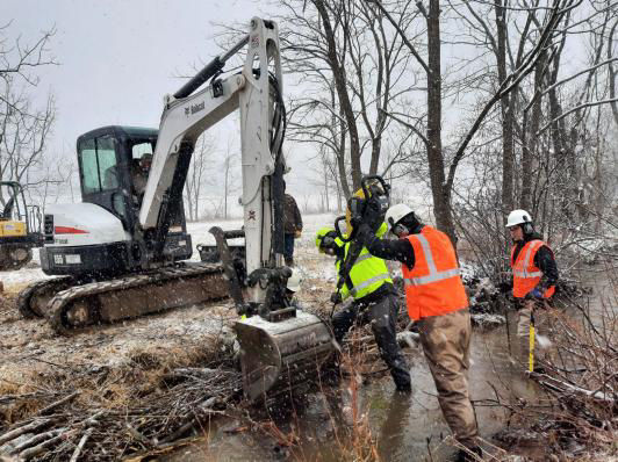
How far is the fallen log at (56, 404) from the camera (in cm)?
410.9
